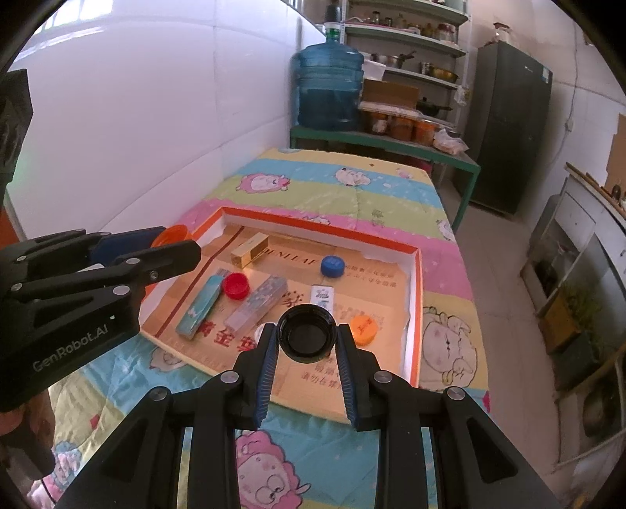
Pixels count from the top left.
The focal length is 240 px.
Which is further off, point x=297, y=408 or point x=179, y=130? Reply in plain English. Of point x=297, y=408 and point x=179, y=130, the one sitting further away is point x=179, y=130.
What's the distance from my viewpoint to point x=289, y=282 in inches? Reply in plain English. Looking through the camera, point x=289, y=282 is about 11.1 in away.
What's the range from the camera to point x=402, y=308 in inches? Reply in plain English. Judging by eye, point x=402, y=308 is 10.3 in from the camera.
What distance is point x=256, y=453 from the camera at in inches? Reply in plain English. From the lens, point x=256, y=453 is about 6.0 in away.
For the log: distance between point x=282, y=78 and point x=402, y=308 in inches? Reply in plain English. Measured point to point, point x=282, y=78 and point x=402, y=308 are 33.5 in apart.
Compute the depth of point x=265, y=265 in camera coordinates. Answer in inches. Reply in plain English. Point x=265, y=265 has a depth from the camera of 12.0 in.
